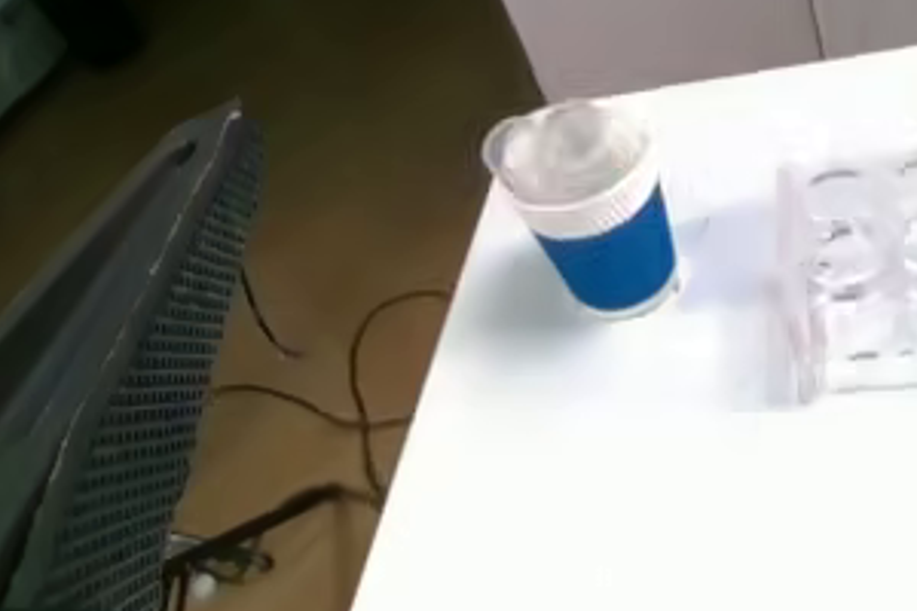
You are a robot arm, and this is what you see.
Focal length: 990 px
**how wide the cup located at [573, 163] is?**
66 millimetres.

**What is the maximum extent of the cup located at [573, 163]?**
115 millimetres.

